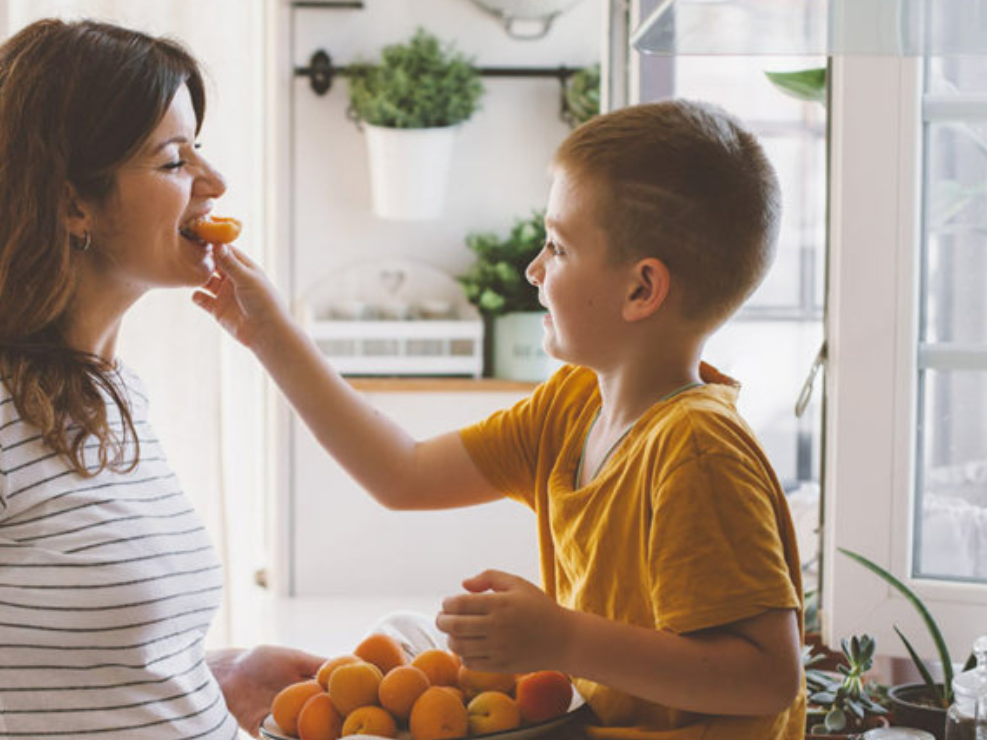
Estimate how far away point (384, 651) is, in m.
1.220
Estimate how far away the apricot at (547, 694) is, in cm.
107.8
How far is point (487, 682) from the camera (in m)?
1.128
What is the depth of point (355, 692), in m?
1.119
